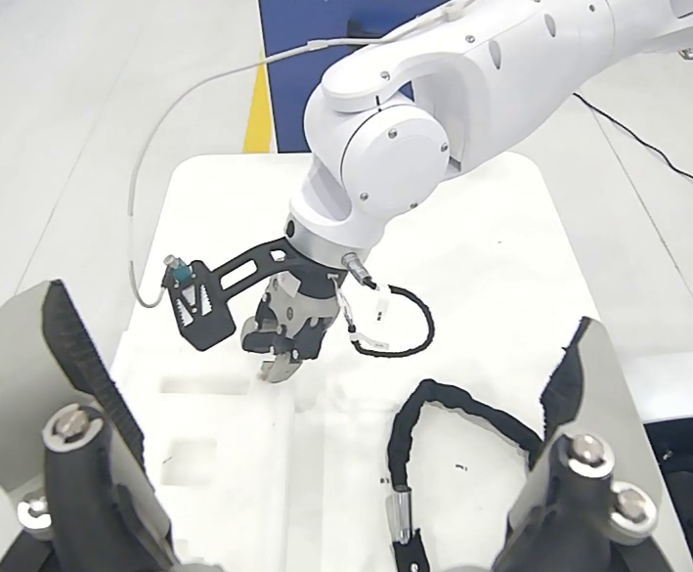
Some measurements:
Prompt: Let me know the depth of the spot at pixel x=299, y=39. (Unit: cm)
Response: Roughly 72 cm.

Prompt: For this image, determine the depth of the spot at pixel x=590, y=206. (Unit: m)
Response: I'd say 1.62 m.

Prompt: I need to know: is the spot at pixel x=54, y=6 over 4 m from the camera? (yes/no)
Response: no

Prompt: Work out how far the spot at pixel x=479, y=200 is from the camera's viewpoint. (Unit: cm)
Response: Close to 73 cm.

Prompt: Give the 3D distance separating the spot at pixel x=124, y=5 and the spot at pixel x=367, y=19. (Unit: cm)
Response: I'd say 240 cm.

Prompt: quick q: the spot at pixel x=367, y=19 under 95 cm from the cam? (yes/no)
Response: yes

